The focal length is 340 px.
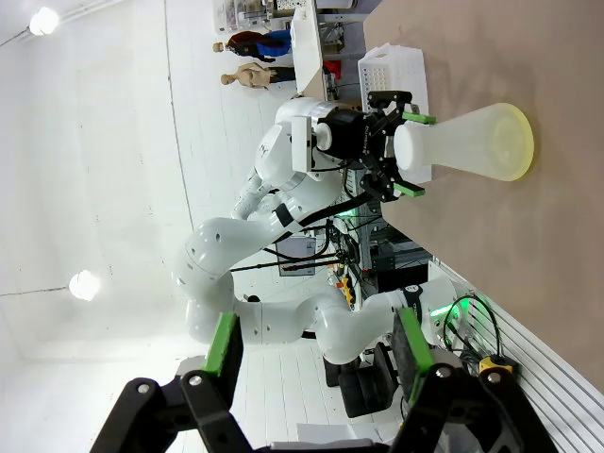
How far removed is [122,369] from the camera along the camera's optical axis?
10.975 ft

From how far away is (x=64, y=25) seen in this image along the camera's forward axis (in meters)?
2.940

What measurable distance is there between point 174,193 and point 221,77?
147.2cm

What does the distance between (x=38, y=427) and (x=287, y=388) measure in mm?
2719

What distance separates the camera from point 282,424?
256.2 centimetres

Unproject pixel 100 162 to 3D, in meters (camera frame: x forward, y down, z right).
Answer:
(3.592, -0.824, -2.454)

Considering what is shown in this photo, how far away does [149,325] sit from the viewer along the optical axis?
13.904ft

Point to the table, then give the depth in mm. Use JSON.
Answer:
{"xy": [557, 235], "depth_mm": 329}

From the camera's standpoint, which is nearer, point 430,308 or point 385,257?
point 430,308

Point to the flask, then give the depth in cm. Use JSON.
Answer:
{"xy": [472, 142], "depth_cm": 34.7}

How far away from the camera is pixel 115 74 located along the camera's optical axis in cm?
331.5

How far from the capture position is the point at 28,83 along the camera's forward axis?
3.053 meters

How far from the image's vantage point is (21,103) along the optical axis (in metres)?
3.102

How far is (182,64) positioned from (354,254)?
3023 millimetres

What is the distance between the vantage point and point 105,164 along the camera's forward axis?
3.608 m

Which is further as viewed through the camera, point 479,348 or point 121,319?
point 121,319

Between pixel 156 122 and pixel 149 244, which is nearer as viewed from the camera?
pixel 156 122

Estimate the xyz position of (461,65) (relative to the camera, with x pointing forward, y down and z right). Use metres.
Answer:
(0.462, -0.264, 0.254)

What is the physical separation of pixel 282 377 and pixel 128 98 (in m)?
3.494
